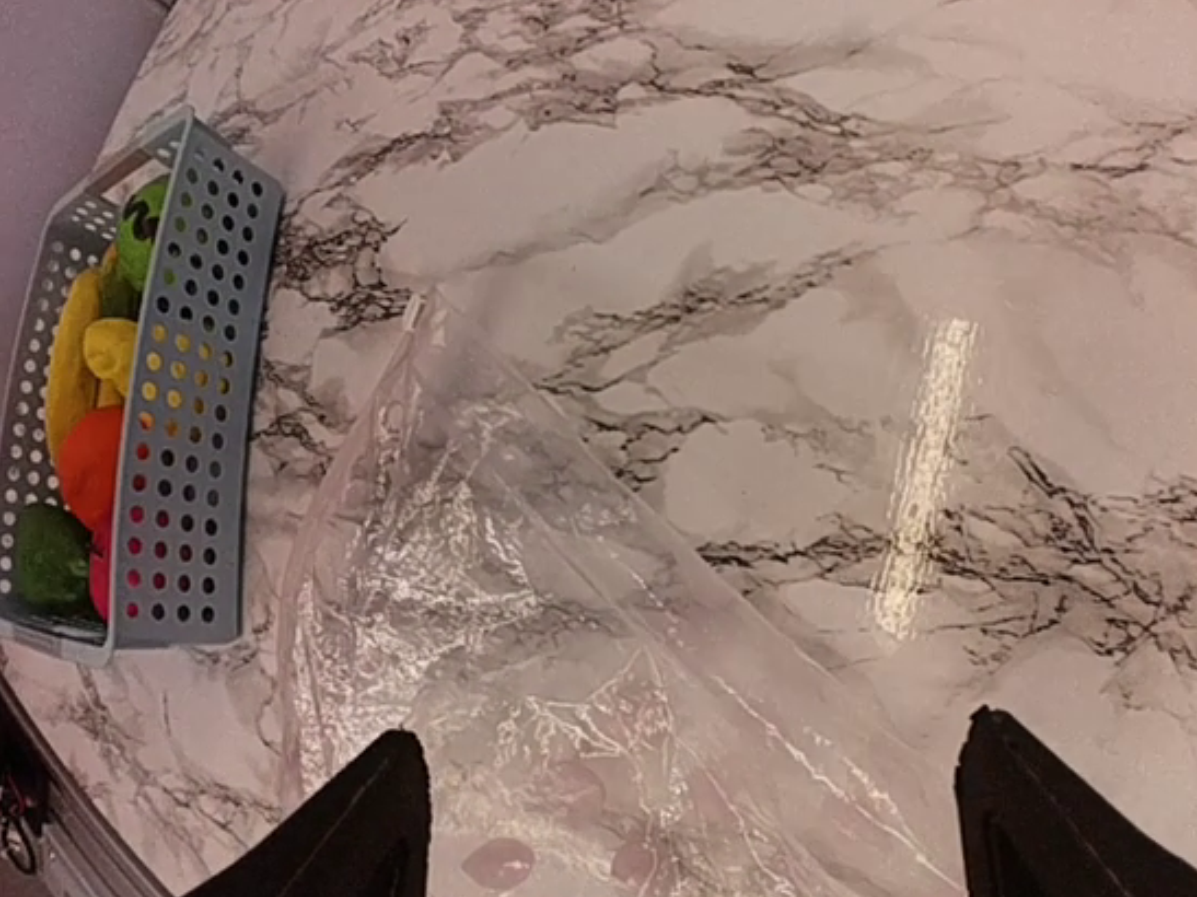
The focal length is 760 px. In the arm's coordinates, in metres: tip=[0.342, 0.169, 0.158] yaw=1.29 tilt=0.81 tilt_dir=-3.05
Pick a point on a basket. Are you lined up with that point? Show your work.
Basket: at (176, 565)
Going straight down, the gripper lands at: (852, 672)
Gap right in the picture ≈ -0.300 m
Gap up in the picture ≈ 0.031 m
Picture right, in the arm's axes = (cos(yaw), sin(yaw)) = (cos(1.29), sin(1.29)) = (0.277, 0.961)
Picture up, in the arm's axes = (-sin(yaw), cos(yaw)) = (-0.961, 0.277)
Move = gap right · picture right + gap up · picture up = -0.300 · (0.277, 0.961) + 0.031 · (-0.961, 0.277) = (-0.113, -0.280) m
Target = tip + move = (0.342, 0.169) + (-0.113, -0.280) = (0.229, -0.111) m
Length of the move = √((-0.113)² + (-0.280)²) = 0.302 m
Lined up (within 0.02 m)? 0.302 ≥ 0.02, so no
